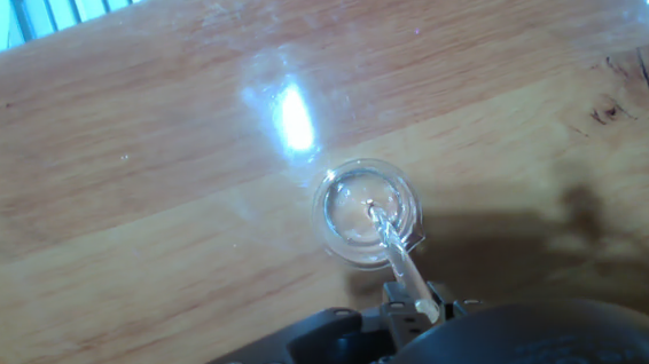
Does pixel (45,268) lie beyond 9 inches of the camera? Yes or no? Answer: yes
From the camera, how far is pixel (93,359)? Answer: ~17.1 inches
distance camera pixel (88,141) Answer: ~16.9 inches
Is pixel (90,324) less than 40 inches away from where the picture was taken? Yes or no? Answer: yes
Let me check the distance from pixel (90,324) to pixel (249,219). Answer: ~6.3 inches
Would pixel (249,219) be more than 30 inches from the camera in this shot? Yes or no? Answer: no
